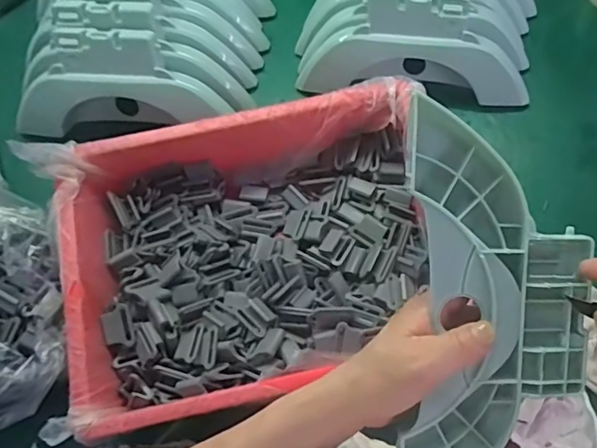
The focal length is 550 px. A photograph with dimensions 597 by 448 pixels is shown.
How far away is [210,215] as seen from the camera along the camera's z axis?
1.946 ft

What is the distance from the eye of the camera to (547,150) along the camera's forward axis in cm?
55.8

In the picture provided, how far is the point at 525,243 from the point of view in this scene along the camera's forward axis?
1.001 ft

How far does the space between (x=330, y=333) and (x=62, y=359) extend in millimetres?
228

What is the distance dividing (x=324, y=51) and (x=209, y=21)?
0.126 meters

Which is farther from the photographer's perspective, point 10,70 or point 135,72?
point 10,70

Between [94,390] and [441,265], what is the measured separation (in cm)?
33.5

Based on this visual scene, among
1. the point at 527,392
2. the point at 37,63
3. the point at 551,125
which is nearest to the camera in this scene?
the point at 527,392

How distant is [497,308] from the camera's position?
30.9 centimetres

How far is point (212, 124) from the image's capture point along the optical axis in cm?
54.7

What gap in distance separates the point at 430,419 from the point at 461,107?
0.391 m

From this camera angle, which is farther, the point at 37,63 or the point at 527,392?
the point at 37,63

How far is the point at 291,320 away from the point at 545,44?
1.414 ft

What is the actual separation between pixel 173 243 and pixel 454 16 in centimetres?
35.3

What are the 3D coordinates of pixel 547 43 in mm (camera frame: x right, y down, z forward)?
(292, -212, 608)

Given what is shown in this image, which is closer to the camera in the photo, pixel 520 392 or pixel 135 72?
pixel 520 392

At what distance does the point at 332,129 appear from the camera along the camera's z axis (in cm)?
54.1

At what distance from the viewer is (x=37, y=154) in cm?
55.5

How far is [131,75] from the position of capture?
59.3cm

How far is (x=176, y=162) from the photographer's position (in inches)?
22.92

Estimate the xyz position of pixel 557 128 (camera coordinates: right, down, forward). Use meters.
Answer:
(0.284, -0.105, 0.564)

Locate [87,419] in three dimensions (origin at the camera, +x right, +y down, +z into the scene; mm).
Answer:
(-169, 163, 482)

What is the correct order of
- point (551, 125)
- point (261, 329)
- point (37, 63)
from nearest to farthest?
point (261, 329) → point (551, 125) → point (37, 63)
